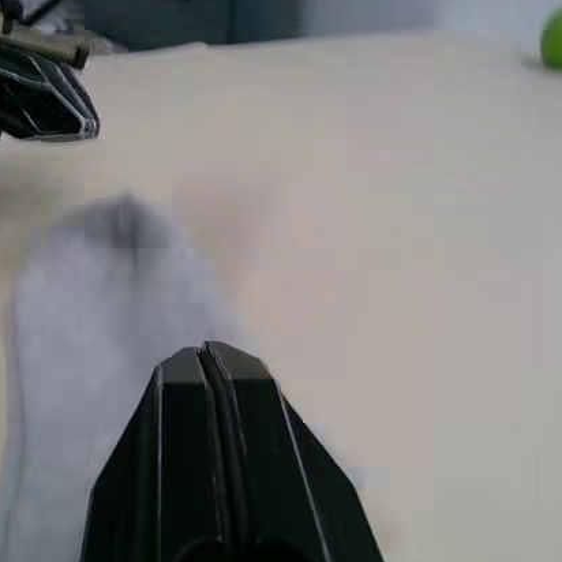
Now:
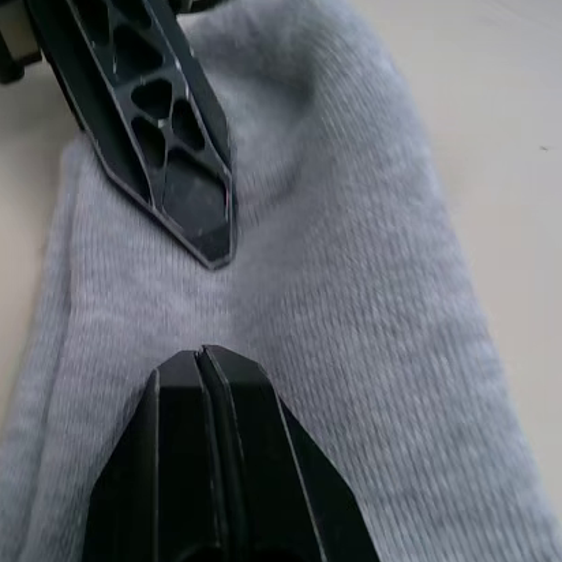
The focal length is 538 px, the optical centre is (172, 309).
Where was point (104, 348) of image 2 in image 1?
[70, 379]
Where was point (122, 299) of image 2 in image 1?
[73, 354]
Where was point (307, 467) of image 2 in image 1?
on the gripper
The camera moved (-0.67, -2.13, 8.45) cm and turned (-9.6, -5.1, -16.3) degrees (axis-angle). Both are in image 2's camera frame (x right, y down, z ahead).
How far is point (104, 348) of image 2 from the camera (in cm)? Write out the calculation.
In image 1: (70, 379)
Lens distortion: small
Corrected for the turn = (70, 379) rotated by (9.6, 5.1, 16.3) degrees = (116, 265)
Parallax in y = 265 - 348 = -83 px
Pixels from centre = 265 - 309 = -44 px
Depth = (focal length * move down - pixels from centre * move ahead) / parallax = (538 * (-2.13) - (-44) * 8.45) / (-83) = (-1145.94 - (-371.8)) / (-83) = -774.14 / (-83) = 9.3 cm
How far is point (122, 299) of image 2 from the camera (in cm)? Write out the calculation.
In image 1: (73, 354)
Lens distortion: small
Corrected for the turn = (73, 354) rotated by (9.6, 5.1, 16.3) degrees = (125, 242)
Parallax in y = 242 - 299 = -57 px
Pixels from centre = 242 - 309 = -67 px
Depth = (focal length * move down - pixels from centre * move ahead) / parallax = (538 * (-2.13) - (-67) * 8.45) / (-57) = (-1145.94 - (-566.15)) / (-57) = -579.79 / (-57) = 10.2 cm
